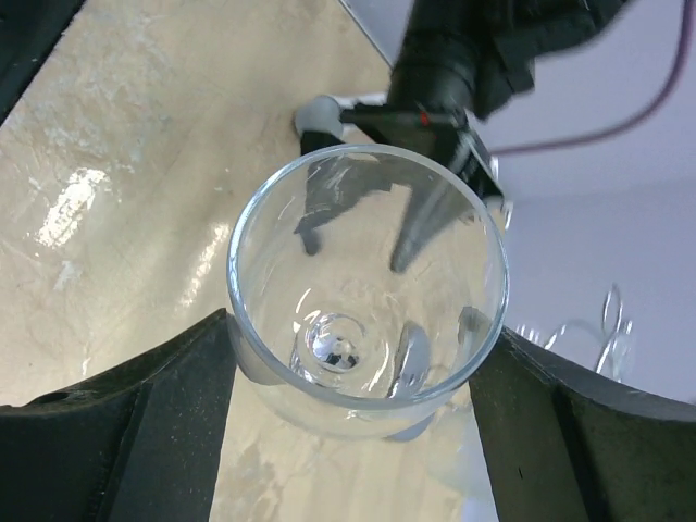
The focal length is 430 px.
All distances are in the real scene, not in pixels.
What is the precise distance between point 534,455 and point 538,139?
71.9 centimetres

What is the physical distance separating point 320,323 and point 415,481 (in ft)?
1.580

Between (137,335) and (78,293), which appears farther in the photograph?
(137,335)

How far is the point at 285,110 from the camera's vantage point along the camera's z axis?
0.431m

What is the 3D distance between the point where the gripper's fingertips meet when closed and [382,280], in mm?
30

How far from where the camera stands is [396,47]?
597mm

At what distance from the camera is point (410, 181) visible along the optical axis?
139 millimetres

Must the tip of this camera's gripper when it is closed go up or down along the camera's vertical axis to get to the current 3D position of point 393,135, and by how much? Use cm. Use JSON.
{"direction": "up", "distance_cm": 10.1}

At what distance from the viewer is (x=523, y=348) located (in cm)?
10.1

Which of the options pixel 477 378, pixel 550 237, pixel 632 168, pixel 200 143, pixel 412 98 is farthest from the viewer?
pixel 550 237

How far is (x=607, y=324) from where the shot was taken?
68.7 cm

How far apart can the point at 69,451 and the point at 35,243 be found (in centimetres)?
27.1

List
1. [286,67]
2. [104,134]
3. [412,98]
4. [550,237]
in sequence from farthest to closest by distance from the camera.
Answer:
1. [550,237]
2. [286,67]
3. [104,134]
4. [412,98]

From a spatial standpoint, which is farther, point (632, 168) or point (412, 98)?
point (632, 168)

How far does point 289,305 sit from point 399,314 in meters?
0.045

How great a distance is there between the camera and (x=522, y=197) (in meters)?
0.862

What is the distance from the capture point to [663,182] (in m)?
0.713

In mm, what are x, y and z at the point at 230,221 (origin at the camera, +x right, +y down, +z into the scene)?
(-112, -41, 378)

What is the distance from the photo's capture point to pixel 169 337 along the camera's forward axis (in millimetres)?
333

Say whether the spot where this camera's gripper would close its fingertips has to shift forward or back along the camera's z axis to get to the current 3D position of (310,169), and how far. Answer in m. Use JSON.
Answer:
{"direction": "back", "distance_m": 0.019}

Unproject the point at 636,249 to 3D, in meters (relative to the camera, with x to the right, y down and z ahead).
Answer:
(0.468, -0.030, 0.707)

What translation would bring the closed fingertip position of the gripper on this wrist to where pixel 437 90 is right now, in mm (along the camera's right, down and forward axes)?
(54, -132, 125)

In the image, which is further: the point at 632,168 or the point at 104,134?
the point at 632,168

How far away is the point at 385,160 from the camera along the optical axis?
13.5 centimetres

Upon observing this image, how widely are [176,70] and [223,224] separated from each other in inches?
5.13

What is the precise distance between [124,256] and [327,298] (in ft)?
0.685

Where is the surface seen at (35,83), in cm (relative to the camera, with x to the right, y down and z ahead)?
(-20.9, -12.0, 27.5)
